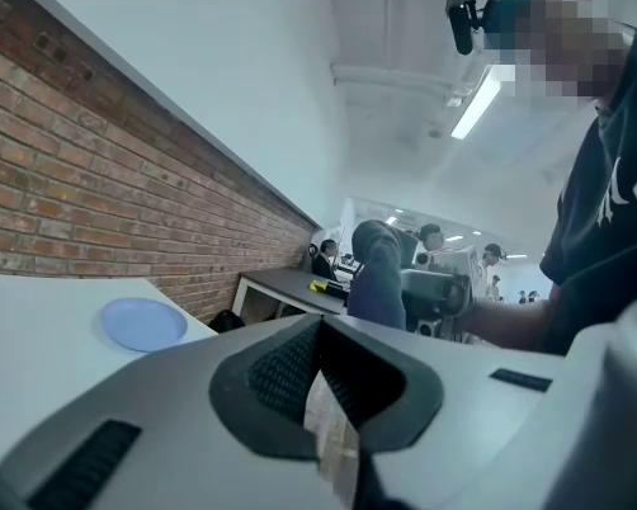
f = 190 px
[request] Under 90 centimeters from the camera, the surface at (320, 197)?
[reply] No.
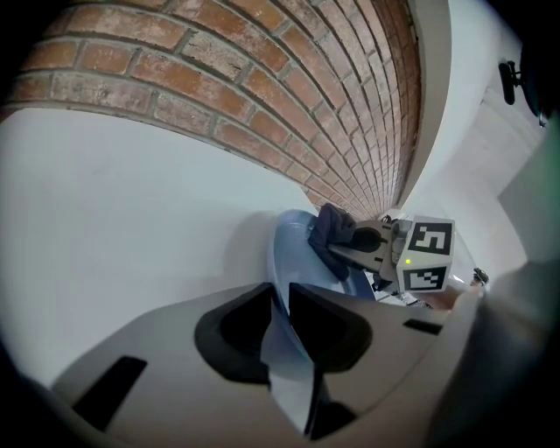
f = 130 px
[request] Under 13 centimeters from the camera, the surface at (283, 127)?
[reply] No.
